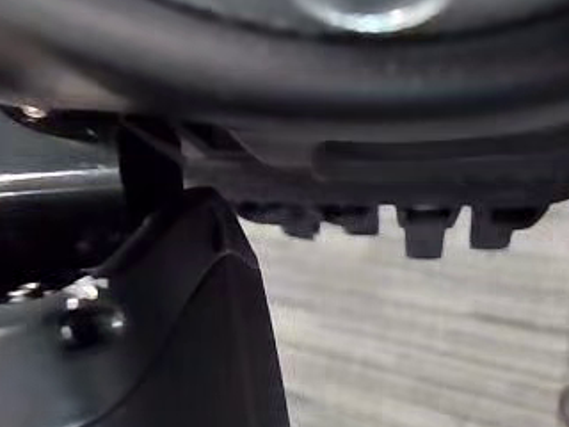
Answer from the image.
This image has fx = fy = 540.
* **depth reading for the small bright screw at (x=89, y=315):** 0.049 metres
* **depth reading for point (x=212, y=328):** 0.062 metres
* **depth reading for point (x=422, y=223):** 0.101 metres
* **depth reading for point (x=235, y=56):** 0.053 metres
